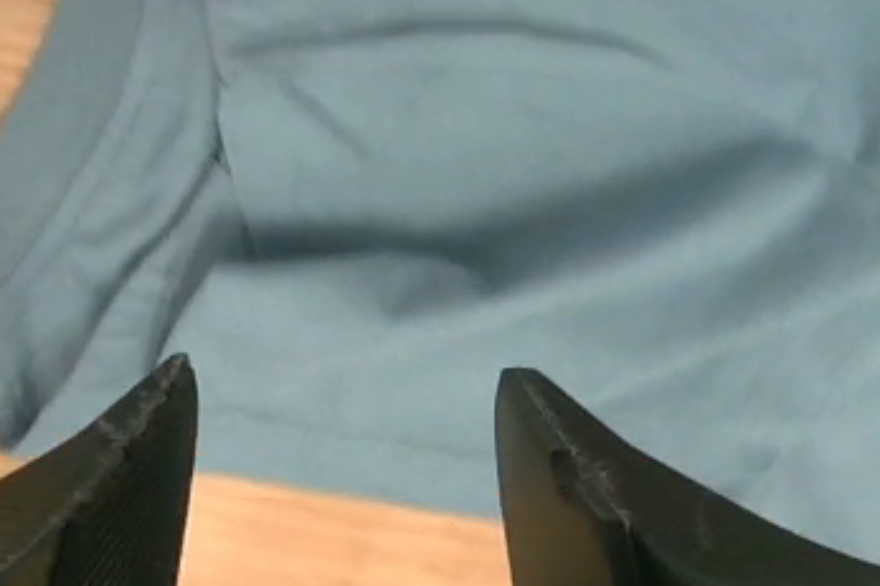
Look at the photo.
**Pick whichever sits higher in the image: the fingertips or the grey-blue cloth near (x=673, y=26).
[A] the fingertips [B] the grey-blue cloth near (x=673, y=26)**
[B]

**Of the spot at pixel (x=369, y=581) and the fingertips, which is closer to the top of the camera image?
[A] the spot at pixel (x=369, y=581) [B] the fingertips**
[B]

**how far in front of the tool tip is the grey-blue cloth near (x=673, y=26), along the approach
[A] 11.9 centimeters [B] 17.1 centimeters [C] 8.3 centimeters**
[A]

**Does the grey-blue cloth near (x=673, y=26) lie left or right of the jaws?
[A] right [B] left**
[A]

